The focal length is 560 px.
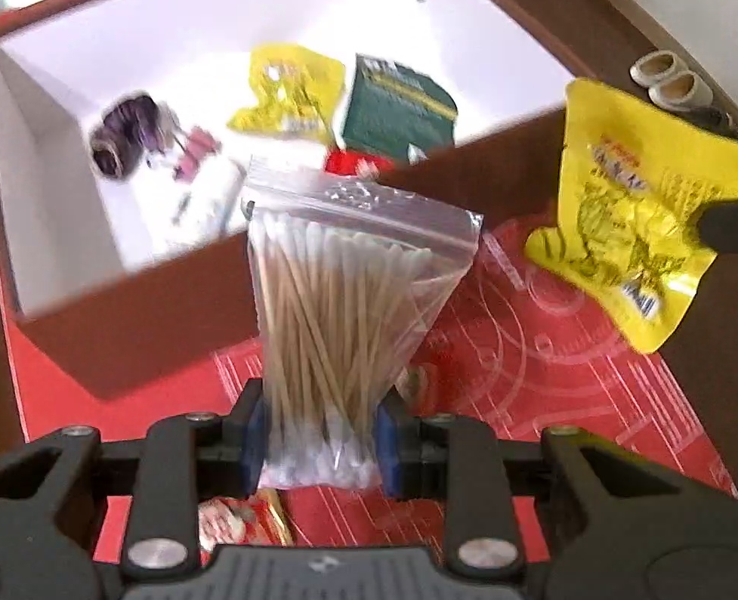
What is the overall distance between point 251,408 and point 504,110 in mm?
344

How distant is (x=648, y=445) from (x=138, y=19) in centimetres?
46.4

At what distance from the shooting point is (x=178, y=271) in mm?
235

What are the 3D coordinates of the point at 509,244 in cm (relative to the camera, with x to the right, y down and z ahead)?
(9.9, -3.8, 38.5)

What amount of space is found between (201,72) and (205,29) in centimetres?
4.5

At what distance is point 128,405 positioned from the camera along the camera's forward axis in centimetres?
31.2

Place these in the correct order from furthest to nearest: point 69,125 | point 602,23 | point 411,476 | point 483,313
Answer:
point 602,23 > point 69,125 > point 483,313 > point 411,476

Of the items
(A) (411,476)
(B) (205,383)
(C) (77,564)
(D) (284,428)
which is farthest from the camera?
(B) (205,383)

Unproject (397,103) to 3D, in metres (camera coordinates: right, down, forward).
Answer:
(0.023, -0.146, 0.403)

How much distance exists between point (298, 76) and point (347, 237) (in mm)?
310

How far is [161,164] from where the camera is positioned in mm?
389

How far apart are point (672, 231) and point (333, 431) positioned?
143 millimetres

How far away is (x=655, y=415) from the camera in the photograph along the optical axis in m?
0.334

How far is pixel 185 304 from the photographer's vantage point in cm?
26.3

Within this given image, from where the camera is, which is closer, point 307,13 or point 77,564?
point 77,564

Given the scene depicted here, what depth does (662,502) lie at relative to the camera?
6.9 centimetres

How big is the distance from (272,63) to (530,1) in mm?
1655

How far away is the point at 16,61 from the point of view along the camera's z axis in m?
0.324

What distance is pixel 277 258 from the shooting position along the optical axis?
15.0cm

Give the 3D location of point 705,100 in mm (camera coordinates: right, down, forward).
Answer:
(1064, -592, 1450)

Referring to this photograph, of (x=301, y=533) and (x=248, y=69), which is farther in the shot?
(x=248, y=69)

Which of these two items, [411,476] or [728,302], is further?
[728,302]

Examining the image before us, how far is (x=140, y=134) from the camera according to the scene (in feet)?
1.229
